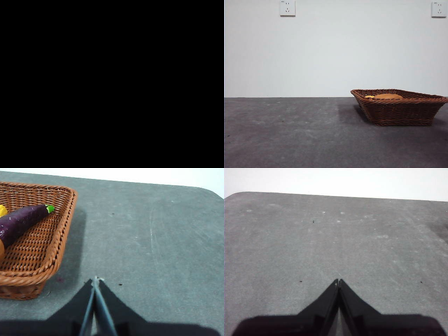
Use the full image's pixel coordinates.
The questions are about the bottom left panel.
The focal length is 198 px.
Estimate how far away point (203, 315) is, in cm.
26.3
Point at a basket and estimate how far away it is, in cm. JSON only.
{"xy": [51, 261], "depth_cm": 22.8}
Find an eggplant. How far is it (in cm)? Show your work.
Location: (17, 223)
Edge pixels: (15, 210), (29, 228)
Span in the image = sqrt((29 - 15)**2 + (228 - 210)**2) = 23 px
True span ~ 3.9 cm
Distance from the camera = focal length * true span / span in the image = 198 * 3.9 / 23 = 33.6 cm
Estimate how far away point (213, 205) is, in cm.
61.0
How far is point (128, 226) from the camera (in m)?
0.451
